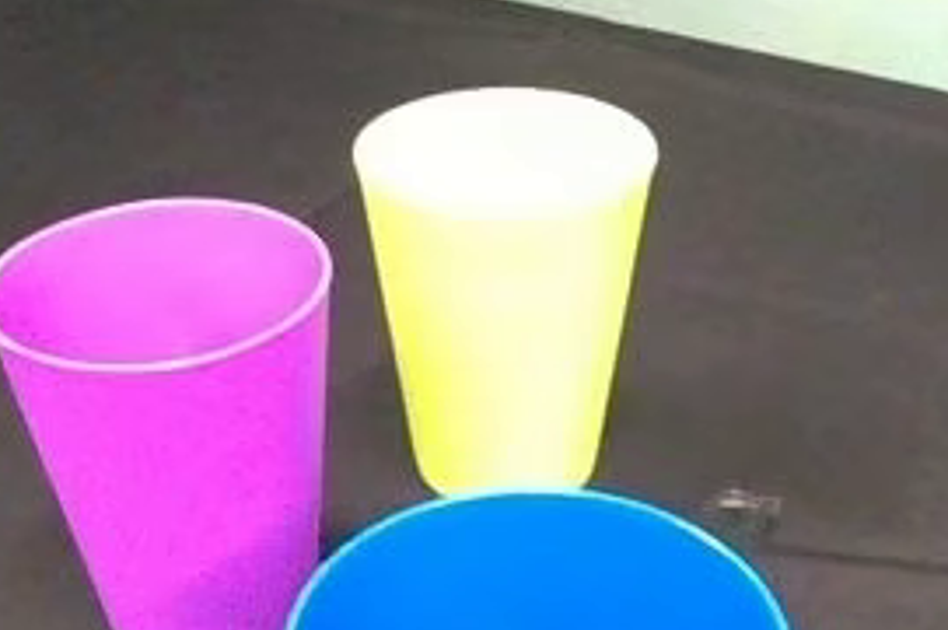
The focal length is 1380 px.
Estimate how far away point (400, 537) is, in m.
0.20
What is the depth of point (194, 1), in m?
0.62
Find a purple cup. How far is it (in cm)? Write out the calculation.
Location: (166, 449)
Endpoints: (29, 439), (327, 439)
Size in the image = 327 - 29 = 298 px
Real size ≈ 5.4 cm
Distance from the camera = focal length · real size / size in the image = 1380 · 5.4 / 298 = 25.0 cm
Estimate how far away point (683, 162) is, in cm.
47.5
